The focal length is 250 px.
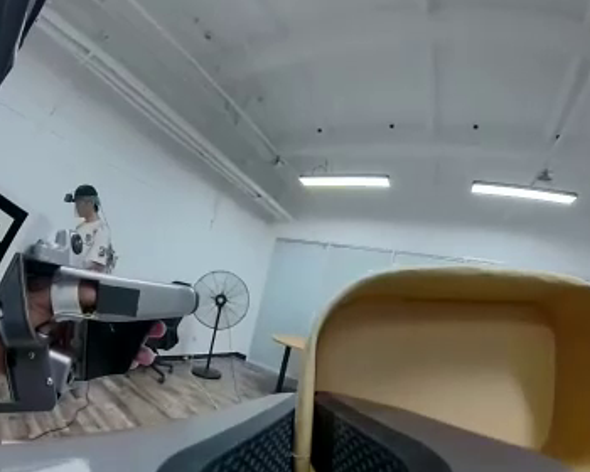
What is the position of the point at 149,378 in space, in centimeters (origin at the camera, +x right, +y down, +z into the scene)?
(-174.3, 158.9, 247.3)

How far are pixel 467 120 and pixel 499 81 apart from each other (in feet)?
2.246

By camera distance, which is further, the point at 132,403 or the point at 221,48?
the point at 221,48

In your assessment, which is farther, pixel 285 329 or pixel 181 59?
pixel 285 329

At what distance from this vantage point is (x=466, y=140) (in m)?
2.928

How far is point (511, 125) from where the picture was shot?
2434 mm

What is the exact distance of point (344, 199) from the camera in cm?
468.5

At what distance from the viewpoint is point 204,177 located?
12.384ft

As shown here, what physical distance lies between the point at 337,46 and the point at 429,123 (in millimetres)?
1480

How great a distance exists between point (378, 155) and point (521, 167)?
7.082ft

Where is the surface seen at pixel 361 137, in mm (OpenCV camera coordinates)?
(963, -1488, 3651)

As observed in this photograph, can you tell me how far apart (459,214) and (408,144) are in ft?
4.943

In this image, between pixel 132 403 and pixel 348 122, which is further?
pixel 348 122

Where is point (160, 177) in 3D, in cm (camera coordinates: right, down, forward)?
(-175.9, -79.5, 320.3)

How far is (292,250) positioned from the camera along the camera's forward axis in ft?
15.678

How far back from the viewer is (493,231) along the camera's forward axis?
3.359m

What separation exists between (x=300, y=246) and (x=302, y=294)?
892mm

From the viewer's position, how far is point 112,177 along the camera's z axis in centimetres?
268.1

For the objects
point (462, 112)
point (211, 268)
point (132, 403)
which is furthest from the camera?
point (211, 268)

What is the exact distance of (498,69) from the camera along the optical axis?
194.4 cm

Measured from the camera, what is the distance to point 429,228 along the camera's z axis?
384.9 centimetres

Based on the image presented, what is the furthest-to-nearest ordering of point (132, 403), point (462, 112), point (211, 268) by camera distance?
point (211, 268), point (462, 112), point (132, 403)

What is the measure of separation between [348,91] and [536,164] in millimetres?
2776
